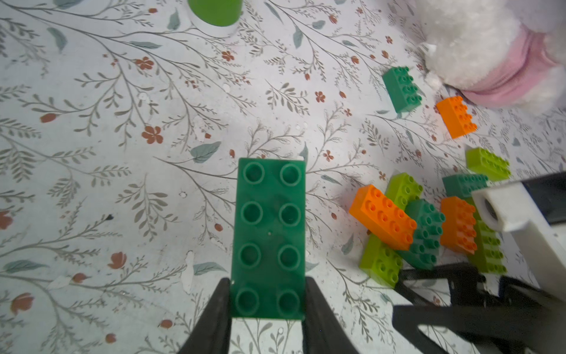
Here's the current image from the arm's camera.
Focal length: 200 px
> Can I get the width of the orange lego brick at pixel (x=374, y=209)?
1.4in
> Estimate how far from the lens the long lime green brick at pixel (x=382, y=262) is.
8.0in
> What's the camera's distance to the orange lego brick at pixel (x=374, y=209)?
7.7in
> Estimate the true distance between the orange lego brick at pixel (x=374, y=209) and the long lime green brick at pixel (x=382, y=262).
2.1in
